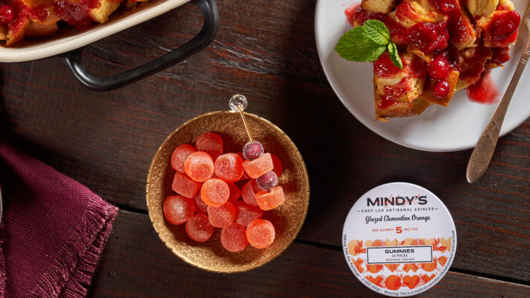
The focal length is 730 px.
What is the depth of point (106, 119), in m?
0.52
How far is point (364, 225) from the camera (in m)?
0.52
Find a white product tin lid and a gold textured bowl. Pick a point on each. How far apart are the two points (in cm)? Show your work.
White product tin lid: at (400, 239), depth: about 51.6 cm
Gold textured bowl: at (231, 144), depth: about 51.9 cm
Gap across the image: about 13.6 cm
Depth gap = 51.9 - 51.6 = 0.3 cm
Straight-line distance = sqrt(gap across the image^2 + depth gap^2) = sqrt(13.6^2 + 0.3^2) = 13.6 cm
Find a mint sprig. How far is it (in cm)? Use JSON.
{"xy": [368, 43], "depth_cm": 45.4}
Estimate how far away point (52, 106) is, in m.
0.52
